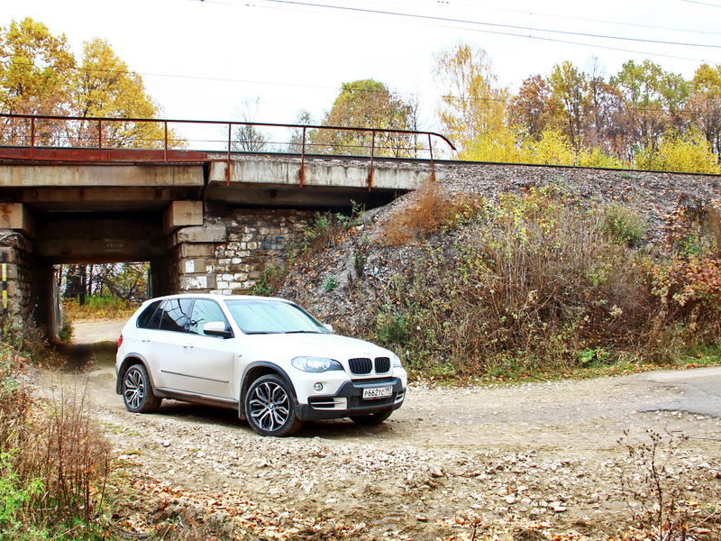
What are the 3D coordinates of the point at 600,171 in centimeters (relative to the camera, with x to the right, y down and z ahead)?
(687, -283, 1812)

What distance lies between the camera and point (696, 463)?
5.47 m

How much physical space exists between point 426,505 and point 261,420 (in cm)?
267

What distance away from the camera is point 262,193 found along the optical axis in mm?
16124

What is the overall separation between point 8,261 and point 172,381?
8595 millimetres

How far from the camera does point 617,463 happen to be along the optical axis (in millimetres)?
5620

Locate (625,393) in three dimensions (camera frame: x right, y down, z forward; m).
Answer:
(3.91, 1.81, 9.34)

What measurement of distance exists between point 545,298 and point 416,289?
2.58 m

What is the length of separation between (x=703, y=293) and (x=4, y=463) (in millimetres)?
12554

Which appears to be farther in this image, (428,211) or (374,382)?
(428,211)

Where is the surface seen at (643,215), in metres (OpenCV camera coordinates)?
(7.10, -1.39, 15.90)

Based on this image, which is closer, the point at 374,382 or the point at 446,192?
the point at 374,382

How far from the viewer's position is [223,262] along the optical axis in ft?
51.7

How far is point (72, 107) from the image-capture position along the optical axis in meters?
30.2

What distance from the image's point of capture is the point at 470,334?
39.3ft

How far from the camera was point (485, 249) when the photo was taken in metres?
13.3

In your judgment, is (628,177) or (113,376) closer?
(113,376)

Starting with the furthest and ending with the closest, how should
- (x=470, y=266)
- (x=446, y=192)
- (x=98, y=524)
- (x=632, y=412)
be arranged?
1. (x=446, y=192)
2. (x=470, y=266)
3. (x=632, y=412)
4. (x=98, y=524)

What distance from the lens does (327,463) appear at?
562 cm

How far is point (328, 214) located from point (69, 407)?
12008mm

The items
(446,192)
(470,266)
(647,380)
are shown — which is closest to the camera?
(647,380)

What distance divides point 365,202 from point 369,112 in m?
24.4

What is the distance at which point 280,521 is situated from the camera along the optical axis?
4.42 m
